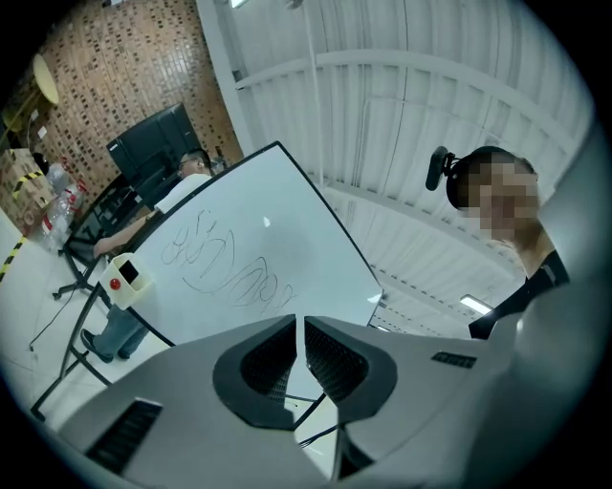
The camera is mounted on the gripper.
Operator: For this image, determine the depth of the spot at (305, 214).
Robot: Looks like 63.0 cm.
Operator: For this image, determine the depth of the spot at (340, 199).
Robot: Looks like 212.6 cm.
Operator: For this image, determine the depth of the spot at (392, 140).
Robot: Looks like 112.8 cm.
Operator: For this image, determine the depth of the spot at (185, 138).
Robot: Looks like 84.9 cm.
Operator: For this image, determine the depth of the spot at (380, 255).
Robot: Looks like 249.5 cm.
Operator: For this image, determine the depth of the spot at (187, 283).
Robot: Looks like 37.4 cm.
